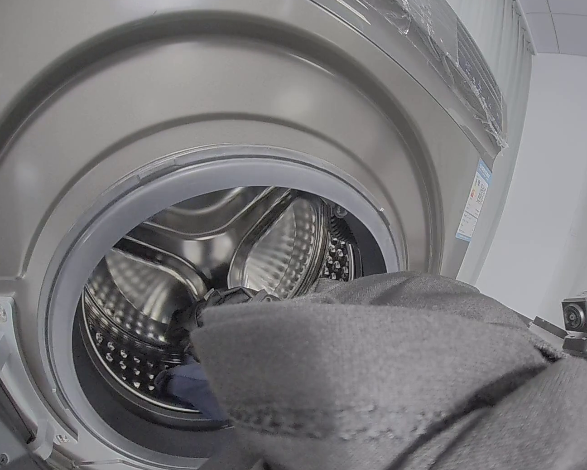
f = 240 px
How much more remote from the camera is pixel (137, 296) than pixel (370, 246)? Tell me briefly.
About 17.6 cm.
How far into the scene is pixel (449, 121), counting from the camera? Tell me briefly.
Somewhere near 18.3 cm.
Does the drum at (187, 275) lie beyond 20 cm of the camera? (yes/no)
Yes.
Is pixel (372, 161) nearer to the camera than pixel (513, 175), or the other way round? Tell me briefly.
Pixel (372, 161).
